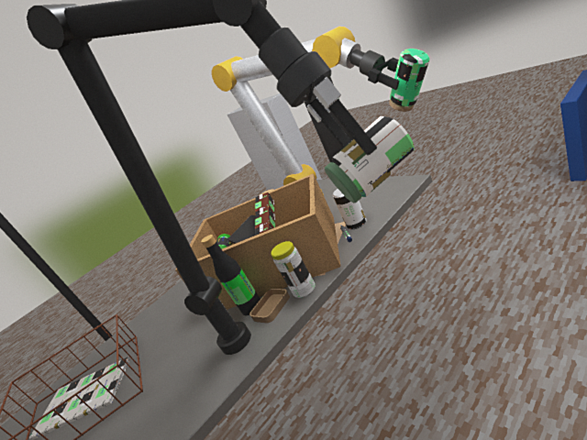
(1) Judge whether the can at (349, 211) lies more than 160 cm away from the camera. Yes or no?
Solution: No
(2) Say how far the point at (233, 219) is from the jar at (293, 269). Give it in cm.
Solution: I get 42.1 cm.
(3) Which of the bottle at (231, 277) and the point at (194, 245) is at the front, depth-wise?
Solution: The bottle at (231, 277) is the nearer one.
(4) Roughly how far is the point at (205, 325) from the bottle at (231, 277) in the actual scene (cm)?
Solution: Estimated: 19.6 cm.
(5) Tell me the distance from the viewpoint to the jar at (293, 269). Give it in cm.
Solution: I'd estimate 90.1 cm.
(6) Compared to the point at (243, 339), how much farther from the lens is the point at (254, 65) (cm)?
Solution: By about 32.3 cm.
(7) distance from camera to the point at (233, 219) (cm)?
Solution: Looks like 125.3 cm.
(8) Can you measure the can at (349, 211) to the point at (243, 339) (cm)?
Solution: approx 46.4 cm
